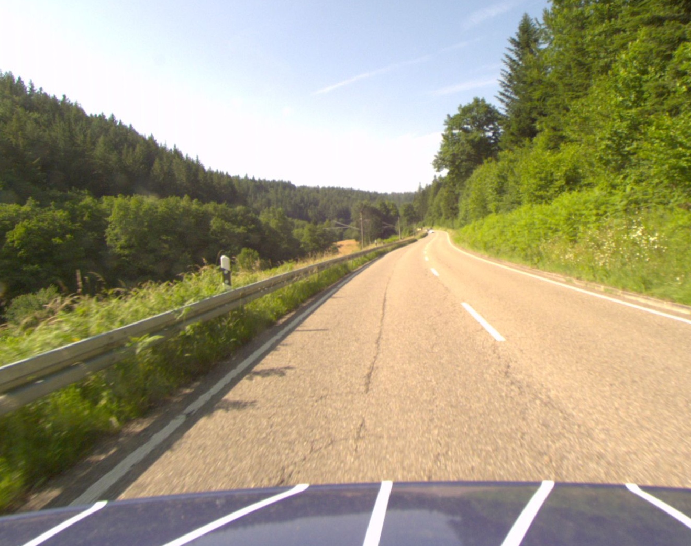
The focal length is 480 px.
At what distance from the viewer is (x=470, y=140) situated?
249ft

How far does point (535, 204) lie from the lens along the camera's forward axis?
25.0 meters

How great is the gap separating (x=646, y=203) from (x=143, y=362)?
1654cm

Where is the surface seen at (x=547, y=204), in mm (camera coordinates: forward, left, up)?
(24321, -10832, 3640)

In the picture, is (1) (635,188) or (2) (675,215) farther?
(1) (635,188)

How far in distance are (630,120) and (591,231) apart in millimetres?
4352

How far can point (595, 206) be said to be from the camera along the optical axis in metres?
19.5

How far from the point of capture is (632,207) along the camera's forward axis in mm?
16293

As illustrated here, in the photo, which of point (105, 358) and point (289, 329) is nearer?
point (105, 358)

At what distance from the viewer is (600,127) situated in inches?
799

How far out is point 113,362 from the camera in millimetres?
4767

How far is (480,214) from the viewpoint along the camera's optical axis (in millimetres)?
49714

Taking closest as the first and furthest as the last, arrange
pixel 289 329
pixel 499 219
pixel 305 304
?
pixel 289 329
pixel 305 304
pixel 499 219

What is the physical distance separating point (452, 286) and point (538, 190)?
14.8 metres

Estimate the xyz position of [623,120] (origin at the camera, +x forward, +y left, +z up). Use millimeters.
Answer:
(19375, -12153, 6611)

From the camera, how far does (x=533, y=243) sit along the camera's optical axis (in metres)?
20.9

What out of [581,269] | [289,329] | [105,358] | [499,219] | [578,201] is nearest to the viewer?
[105,358]

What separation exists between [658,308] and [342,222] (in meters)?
57.8

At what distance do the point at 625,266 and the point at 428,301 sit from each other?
19.4ft

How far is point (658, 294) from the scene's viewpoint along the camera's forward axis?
9620mm

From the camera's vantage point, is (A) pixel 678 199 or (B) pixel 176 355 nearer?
(B) pixel 176 355

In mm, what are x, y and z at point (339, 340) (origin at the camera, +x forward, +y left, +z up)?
(7950, 65, -1085)

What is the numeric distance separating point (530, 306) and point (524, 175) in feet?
61.7
